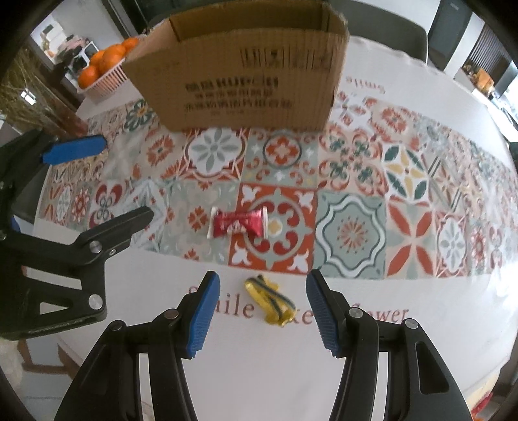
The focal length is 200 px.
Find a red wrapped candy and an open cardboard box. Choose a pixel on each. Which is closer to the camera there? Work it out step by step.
Red wrapped candy: pixel (239, 222), depth ~ 20.8 cm
Open cardboard box: pixel (239, 74), depth ~ 15.7 cm
Compare the depths: 15.7 < 20.8
Closer to the camera: open cardboard box
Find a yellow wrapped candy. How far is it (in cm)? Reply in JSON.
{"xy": [270, 300], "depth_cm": 18.4}
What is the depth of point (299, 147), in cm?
24.1
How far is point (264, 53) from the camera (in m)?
0.129
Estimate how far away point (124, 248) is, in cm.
9.3
